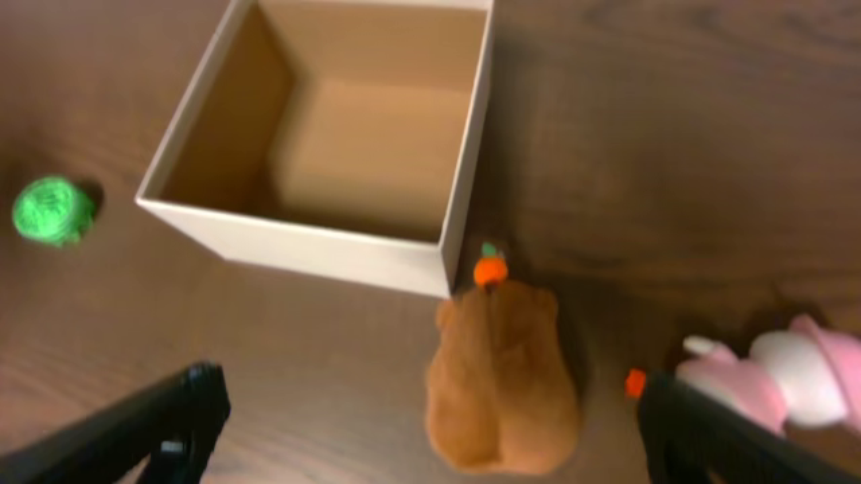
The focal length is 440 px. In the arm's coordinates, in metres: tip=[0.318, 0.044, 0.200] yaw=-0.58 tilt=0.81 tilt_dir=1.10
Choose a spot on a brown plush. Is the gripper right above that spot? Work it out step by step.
Brown plush: at (503, 416)
Where the gripper would land: (455, 408)
Offset right in the picture ≈ 0.022 m
Offset up in the picture ≈ -0.003 m
Picture right, in the arm's axes = (cos(yaw), sin(yaw)) = (cos(-0.58), sin(-0.58)) = (0.836, -0.548)
Picture up, in the arm's axes = (-sin(yaw), cos(yaw)) = (0.548, 0.836)
Move = offset right * picture right + offset up * picture up = 0.022 * (0.836, -0.548) + (-0.003) * (0.548, 0.836) = (0.017, -0.015) m
Target = tip + move = (0.318, 0.044) + (0.017, -0.015) = (0.335, 0.029) m
Length of the move = sqrt(0.017^2 + (-0.015)^2) = 0.023 m
Lined up (within 0.02 m)? 0.023 >= 0.02, so no
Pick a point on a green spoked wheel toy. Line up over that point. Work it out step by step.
Green spoked wheel toy: at (55, 209)
Where the gripper would land: (455, 408)
Offset right in the picture ≈ -0.321 m
Offset up in the picture ≈ 0.147 m
Picture right, in the arm's axes = (cos(yaw), sin(yaw)) = (cos(-0.58), sin(-0.58)) = (0.836, -0.548)
Picture up, in the arm's axes = (-sin(yaw), cos(yaw)) = (0.548, 0.836)
Move = offset right * picture right + offset up * picture up = -0.321 * (0.836, -0.548) + 0.147 * (0.548, 0.836) = (-0.188, 0.299) m
Target = tip + move = (0.318, 0.044) + (-0.188, 0.299) = (0.130, 0.343) m
Length of the move = sqrt((-0.188)^2 + 0.299^2) = 0.353 m
Lined up before the move (within 0.02 m)? 0.353 >= 0.02, so no
